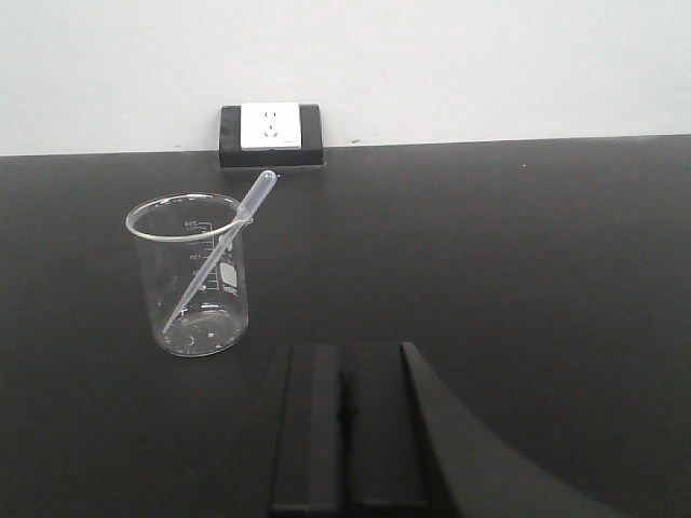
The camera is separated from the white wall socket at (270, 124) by 77.7 centimetres.
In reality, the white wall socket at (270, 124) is 8.6 centimetres wide.
